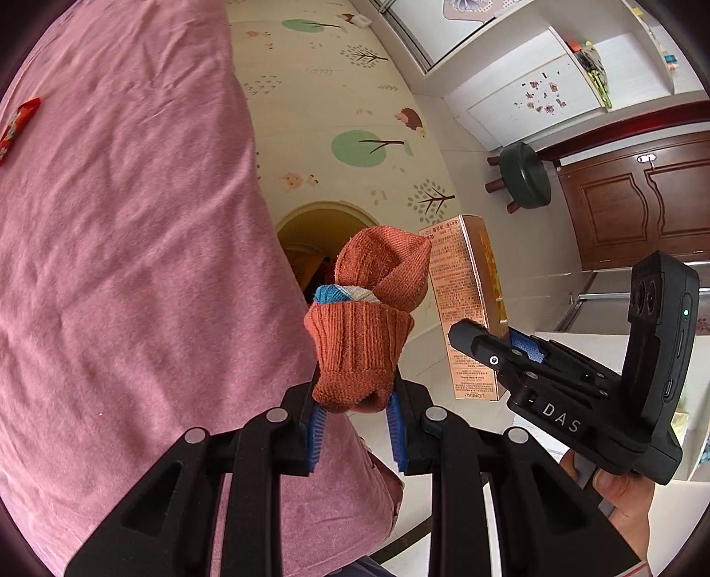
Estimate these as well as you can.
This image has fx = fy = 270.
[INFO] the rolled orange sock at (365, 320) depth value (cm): 9.8
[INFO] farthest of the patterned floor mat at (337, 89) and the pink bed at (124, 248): patterned floor mat
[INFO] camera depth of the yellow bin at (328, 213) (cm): 53.0
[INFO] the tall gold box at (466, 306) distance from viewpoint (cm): 16.6
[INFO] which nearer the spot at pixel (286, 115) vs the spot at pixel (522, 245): spot at pixel (286, 115)
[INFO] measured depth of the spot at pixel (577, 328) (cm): 115.2
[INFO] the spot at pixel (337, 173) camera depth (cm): 80.6
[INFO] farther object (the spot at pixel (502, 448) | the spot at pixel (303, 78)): spot at pixel (303, 78)
